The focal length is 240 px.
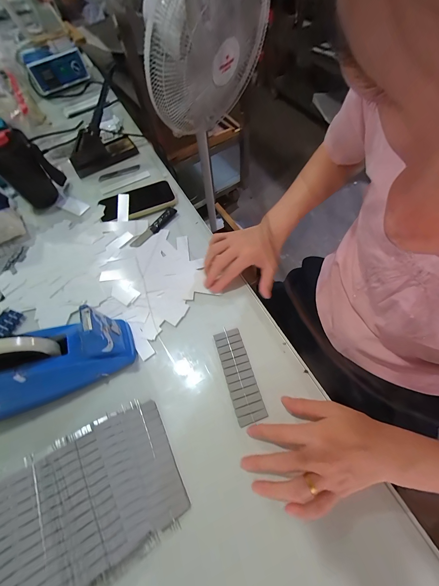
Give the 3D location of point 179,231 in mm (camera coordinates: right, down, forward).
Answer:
(-79, -122, 485)

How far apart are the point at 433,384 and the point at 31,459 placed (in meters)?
0.552

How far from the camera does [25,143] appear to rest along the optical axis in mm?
490

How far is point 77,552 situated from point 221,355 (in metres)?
0.249

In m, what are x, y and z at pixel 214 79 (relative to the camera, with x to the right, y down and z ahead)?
(-0.014, -0.579, 0.660)

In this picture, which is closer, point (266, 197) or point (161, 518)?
point (161, 518)

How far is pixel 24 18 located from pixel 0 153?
140.1 cm

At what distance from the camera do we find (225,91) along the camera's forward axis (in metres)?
0.791

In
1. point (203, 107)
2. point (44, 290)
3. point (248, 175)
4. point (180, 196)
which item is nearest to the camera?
point (44, 290)

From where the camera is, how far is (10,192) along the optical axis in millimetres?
568

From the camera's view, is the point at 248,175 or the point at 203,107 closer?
the point at 203,107

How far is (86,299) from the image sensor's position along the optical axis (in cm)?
42.0

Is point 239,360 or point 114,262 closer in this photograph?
point 239,360

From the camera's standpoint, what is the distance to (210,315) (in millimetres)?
393

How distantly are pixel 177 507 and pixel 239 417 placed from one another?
115 millimetres

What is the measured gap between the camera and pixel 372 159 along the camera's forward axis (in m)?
0.261

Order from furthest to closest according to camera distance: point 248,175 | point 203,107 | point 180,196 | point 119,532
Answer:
point 248,175 → point 203,107 → point 180,196 → point 119,532

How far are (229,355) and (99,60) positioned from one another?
4.669 feet

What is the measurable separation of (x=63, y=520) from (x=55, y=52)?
1.202m

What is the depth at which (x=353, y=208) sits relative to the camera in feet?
1.738

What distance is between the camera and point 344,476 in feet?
0.807

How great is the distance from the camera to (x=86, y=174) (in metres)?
0.604

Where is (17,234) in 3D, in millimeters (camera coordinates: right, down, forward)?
(-421, -122, 507)
